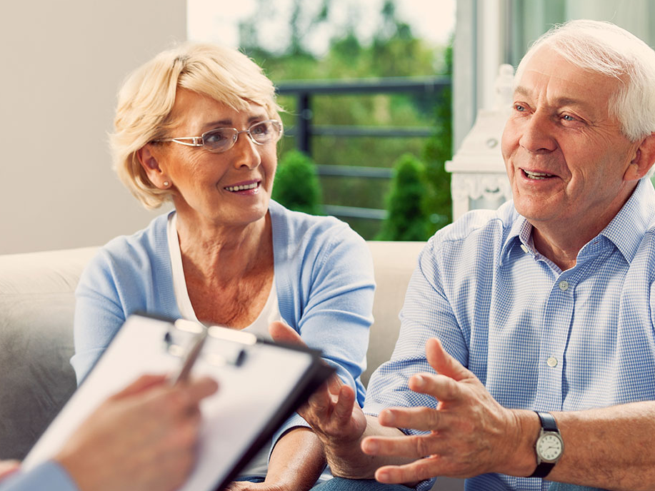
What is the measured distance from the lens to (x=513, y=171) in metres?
1.59

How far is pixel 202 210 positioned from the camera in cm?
190

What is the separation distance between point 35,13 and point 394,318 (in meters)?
1.86

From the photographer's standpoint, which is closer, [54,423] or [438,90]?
[54,423]

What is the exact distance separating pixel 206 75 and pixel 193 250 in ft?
1.27

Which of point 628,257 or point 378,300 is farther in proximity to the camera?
point 378,300

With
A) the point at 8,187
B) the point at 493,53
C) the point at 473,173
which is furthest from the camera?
the point at 493,53

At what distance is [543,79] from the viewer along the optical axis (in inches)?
60.6

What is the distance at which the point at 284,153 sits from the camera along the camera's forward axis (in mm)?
9835

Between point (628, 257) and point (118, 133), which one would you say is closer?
point (628, 257)

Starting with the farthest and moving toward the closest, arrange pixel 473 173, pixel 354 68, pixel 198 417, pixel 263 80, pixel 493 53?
pixel 354 68 → pixel 493 53 → pixel 473 173 → pixel 263 80 → pixel 198 417

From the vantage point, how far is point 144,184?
2.04m

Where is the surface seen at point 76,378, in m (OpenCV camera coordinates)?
(-0.56, 0.30, 1.98)

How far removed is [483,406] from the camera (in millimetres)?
1123

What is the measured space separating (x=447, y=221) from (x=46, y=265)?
4352 millimetres

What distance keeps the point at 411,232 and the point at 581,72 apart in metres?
5.94

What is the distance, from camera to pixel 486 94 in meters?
4.47

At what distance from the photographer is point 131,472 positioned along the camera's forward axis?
0.85 meters

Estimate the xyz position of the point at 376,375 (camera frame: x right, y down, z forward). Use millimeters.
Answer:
(92, 245, 1646)

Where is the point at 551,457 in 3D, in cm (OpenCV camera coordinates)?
(30, 28, 115)

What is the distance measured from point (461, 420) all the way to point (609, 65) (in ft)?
2.41

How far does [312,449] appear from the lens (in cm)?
163

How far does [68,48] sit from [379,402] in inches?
84.9
